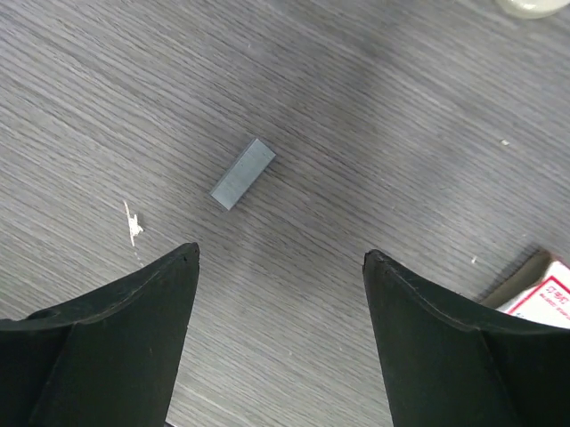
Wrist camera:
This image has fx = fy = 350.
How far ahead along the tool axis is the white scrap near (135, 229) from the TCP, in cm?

2.5

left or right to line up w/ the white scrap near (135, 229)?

left

